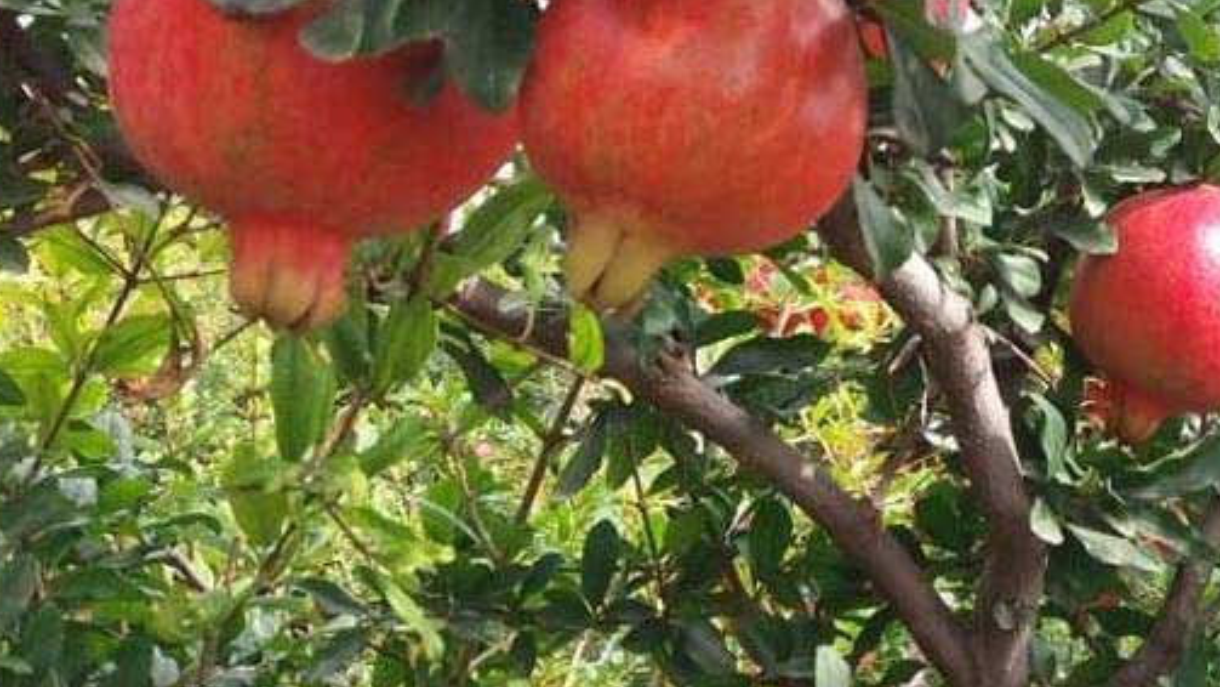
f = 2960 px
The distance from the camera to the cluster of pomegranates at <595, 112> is 66.2 cm.
